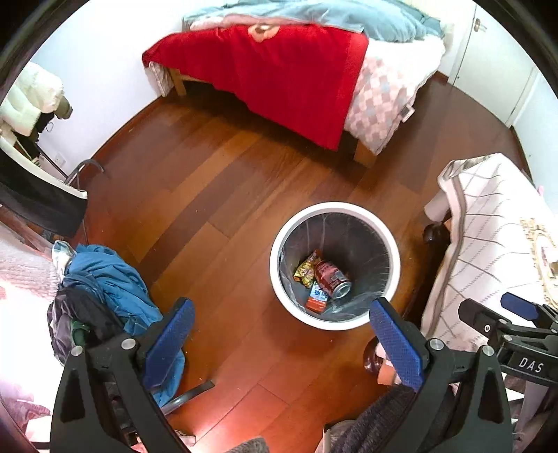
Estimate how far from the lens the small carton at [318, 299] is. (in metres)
0.528 m.
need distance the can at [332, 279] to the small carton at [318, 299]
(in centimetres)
6.3 cm.
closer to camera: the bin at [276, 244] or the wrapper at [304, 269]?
The bin.
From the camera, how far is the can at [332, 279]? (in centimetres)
52.7 cm.
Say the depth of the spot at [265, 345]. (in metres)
0.550 m.
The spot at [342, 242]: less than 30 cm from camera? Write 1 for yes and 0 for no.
0
